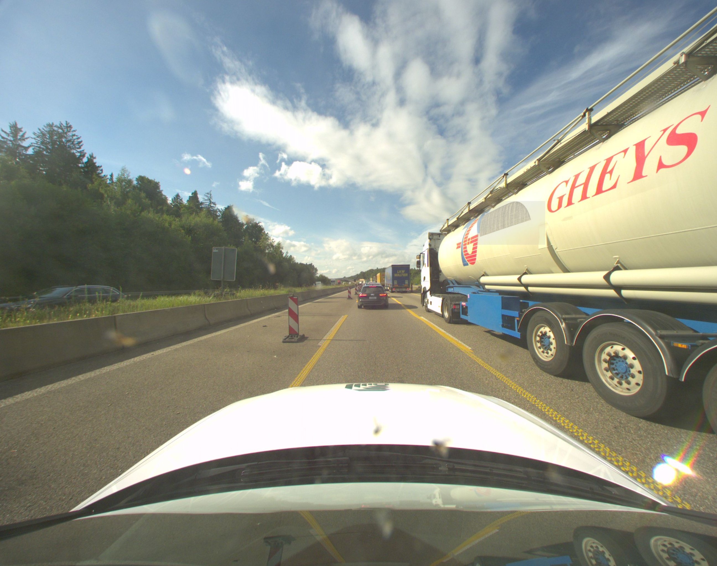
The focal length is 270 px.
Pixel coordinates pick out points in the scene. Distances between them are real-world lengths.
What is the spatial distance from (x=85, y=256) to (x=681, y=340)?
36693mm

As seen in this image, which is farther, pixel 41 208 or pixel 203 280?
pixel 203 280

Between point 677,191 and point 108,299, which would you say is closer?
point 677,191

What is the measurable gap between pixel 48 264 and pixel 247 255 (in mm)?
41670

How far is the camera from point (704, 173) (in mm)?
2243

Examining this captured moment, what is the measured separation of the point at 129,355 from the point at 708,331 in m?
9.16

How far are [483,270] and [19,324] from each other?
32.9 feet

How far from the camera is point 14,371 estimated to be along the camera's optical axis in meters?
4.56

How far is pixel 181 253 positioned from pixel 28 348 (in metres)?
40.1

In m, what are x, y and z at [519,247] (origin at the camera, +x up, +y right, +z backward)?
(0.64, 2.99, -5.14)

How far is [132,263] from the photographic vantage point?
31.6 meters

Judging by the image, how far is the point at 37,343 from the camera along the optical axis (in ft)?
16.4

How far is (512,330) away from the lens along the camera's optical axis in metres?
5.45

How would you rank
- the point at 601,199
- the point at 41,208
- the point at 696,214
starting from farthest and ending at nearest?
the point at 41,208, the point at 601,199, the point at 696,214

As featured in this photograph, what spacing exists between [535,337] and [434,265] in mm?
8405

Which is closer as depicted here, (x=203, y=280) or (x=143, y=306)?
(x=143, y=306)

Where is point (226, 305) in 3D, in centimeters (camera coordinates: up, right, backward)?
(-103, -591, -1153)

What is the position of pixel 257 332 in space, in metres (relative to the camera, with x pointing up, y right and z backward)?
(-1.61, -3.41, -8.65)

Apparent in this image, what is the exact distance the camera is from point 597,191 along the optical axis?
10.7 feet

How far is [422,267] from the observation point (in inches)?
578

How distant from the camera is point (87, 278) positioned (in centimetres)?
2781

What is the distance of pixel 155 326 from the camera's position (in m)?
7.74

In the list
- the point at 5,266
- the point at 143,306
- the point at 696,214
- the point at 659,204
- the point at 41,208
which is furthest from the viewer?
the point at 41,208
